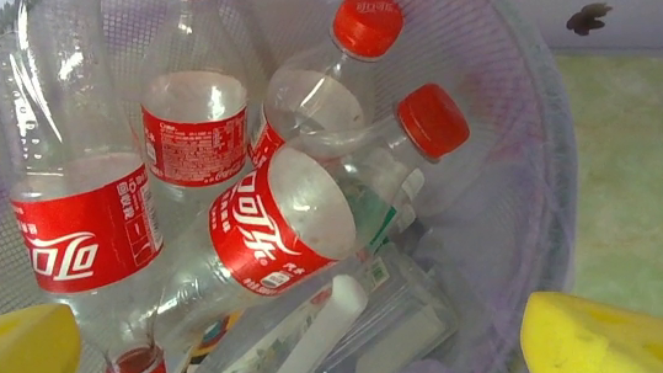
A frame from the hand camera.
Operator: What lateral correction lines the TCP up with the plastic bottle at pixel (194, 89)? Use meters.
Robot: Maybe 0.053 m to the left.
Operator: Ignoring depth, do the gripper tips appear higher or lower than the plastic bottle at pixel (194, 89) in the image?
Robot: The gripper tips are lower in the image.
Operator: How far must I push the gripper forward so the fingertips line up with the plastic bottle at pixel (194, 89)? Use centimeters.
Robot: 17.4 cm ahead.
